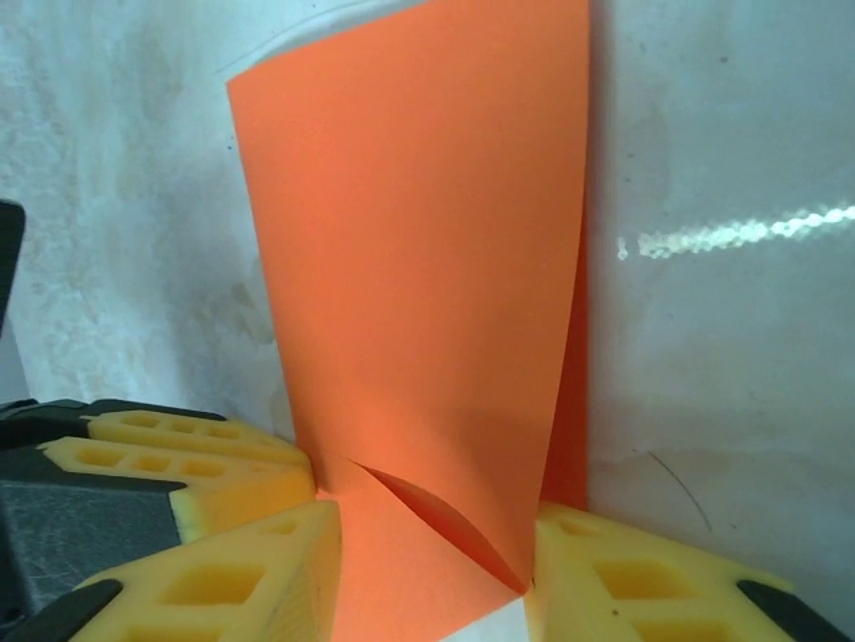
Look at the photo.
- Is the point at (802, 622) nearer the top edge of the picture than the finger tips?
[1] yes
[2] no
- [2] no
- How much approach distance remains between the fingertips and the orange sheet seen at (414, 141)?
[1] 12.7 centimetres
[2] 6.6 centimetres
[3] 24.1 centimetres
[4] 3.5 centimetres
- [4] 3.5 centimetres
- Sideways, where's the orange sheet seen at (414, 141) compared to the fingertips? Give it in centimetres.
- Left by 0.3 centimetres
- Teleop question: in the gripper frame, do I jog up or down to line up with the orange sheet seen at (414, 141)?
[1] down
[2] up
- [2] up
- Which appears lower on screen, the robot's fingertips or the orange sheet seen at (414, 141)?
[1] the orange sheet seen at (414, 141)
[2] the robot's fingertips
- [2] the robot's fingertips
